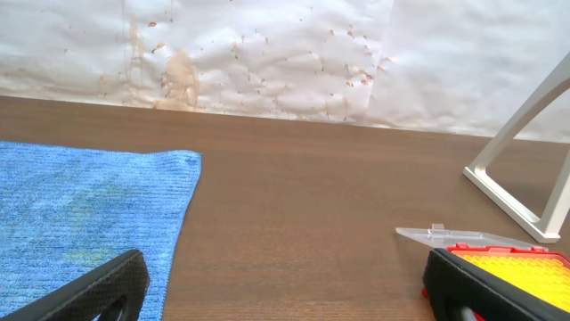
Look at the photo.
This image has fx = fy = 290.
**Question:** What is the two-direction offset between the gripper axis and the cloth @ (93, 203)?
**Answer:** 22.8 cm to the left / 11.8 cm down.

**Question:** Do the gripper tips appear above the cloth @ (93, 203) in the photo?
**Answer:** No.

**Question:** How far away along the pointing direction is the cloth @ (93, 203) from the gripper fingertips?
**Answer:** Approx. 19.1 cm.

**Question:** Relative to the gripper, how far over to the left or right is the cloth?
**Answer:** 22.8 cm to the left.

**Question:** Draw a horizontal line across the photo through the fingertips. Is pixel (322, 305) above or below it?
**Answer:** Below.

